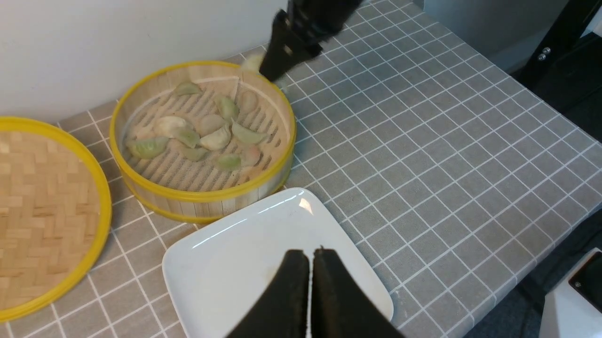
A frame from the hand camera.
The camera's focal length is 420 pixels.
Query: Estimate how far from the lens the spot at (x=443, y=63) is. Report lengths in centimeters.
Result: Roughly 86 cm.
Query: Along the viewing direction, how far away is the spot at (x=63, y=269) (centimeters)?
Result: It's 52 cm away.
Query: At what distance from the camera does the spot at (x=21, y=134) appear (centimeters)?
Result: Roughly 55 cm.
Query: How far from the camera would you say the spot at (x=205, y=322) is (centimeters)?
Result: Its depth is about 51 cm.
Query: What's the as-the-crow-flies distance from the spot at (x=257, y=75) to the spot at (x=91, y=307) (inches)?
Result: 16 in
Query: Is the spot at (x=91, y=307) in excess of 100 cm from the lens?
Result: No
